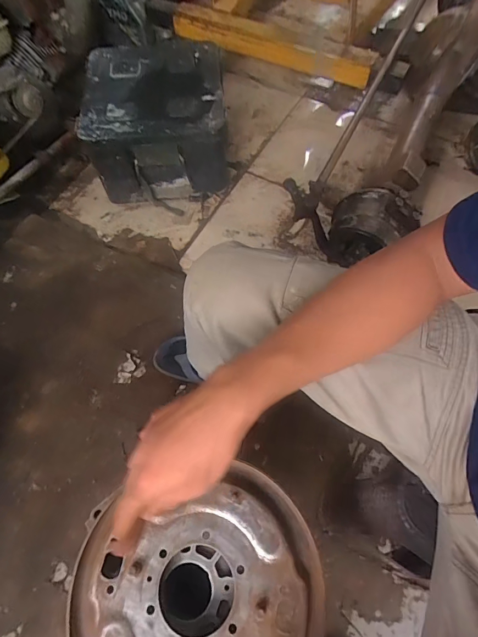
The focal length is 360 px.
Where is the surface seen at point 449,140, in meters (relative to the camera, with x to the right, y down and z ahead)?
(0.638, -0.538, 1.101)

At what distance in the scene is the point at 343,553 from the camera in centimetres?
68.3

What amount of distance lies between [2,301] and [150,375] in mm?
448

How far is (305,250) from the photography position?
1000 mm

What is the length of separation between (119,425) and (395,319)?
666 millimetres

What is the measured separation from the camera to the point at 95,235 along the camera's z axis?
1.03 m

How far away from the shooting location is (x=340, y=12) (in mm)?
1137

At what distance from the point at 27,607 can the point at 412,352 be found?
81.0 centimetres

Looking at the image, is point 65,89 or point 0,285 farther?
point 65,89

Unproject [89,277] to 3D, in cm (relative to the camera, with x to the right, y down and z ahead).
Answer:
(-38.9, -10.6, 94.5)

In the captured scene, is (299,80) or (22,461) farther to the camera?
(299,80)

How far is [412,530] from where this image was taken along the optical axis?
0.44 meters

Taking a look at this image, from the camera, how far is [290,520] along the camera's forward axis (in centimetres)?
47.5

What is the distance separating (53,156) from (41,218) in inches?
7.31

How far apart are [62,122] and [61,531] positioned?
110.2 cm

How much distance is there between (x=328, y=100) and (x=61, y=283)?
3.541 feet

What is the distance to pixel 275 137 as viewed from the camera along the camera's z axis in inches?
46.51

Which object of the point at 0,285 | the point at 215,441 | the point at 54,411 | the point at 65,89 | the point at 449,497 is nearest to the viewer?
the point at 215,441

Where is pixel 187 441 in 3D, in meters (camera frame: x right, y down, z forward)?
(-0.040, 0.095, 0.280)

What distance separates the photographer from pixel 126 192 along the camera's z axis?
1.03 metres

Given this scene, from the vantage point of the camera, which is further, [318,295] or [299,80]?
[299,80]

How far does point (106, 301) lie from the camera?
91.8 cm

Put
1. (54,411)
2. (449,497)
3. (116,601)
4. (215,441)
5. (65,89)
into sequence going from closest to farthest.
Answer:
(215,441)
(449,497)
(116,601)
(54,411)
(65,89)
